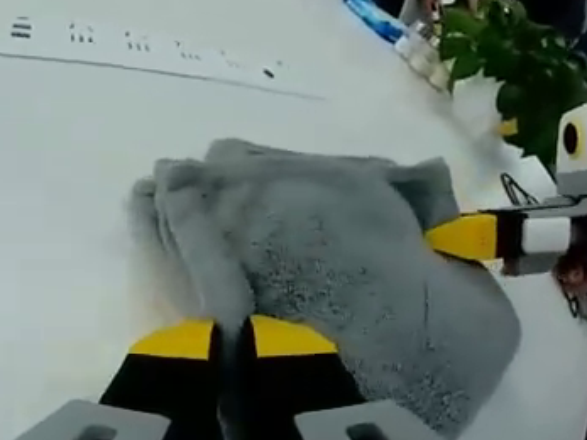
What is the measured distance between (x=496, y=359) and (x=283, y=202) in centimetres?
13.7

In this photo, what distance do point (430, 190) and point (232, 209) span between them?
13.3 centimetres

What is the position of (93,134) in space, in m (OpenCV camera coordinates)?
(-0.101, -0.041, 0.159)

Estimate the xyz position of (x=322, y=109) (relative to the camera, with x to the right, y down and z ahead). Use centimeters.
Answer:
(2.8, -10.1, 31.9)

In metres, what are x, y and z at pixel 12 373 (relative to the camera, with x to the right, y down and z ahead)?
(-0.091, 0.059, 0.087)

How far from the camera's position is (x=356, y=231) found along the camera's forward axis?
0.524 feet

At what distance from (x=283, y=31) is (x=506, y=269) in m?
0.350

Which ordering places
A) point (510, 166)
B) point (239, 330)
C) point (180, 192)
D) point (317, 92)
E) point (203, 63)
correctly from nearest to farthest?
point (239, 330), point (180, 192), point (203, 63), point (317, 92), point (510, 166)

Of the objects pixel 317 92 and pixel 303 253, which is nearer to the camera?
pixel 303 253

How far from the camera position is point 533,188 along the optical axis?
80.4 centimetres

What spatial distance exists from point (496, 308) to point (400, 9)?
1439 mm

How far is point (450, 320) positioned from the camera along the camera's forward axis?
158 mm

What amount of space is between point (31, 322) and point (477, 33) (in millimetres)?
709

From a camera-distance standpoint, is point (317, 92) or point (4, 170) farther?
point (317, 92)

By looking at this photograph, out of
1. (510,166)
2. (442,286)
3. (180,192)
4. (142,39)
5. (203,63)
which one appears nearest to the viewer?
(180,192)

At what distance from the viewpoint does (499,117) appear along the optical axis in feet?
1.875

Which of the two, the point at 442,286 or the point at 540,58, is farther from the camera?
the point at 540,58

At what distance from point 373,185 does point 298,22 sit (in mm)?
358

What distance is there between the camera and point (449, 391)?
5.47 inches

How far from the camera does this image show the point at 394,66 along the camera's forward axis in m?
0.596

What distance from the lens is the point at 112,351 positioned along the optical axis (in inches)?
4.56

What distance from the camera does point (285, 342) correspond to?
9.7 centimetres

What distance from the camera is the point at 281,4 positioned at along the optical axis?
0.454 m
